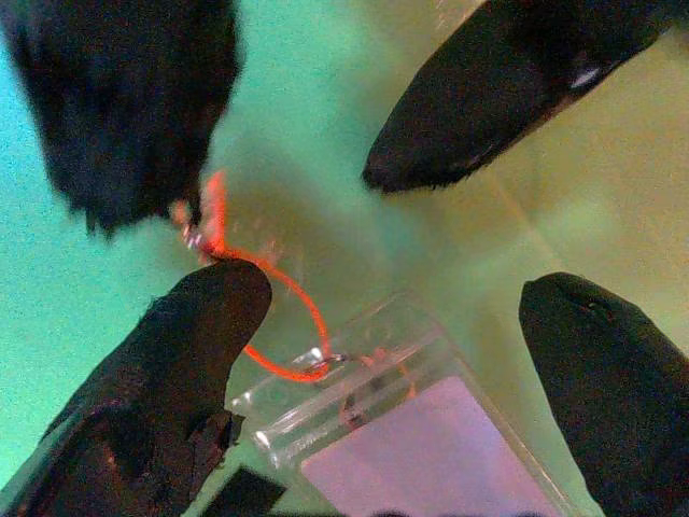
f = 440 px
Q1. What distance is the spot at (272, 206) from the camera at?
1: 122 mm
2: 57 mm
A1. 1

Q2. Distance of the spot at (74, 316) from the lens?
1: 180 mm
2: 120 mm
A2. 2

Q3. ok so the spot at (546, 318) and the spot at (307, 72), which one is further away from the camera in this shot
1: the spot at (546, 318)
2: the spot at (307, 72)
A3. 2

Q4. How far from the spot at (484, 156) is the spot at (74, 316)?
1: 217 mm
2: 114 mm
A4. 2

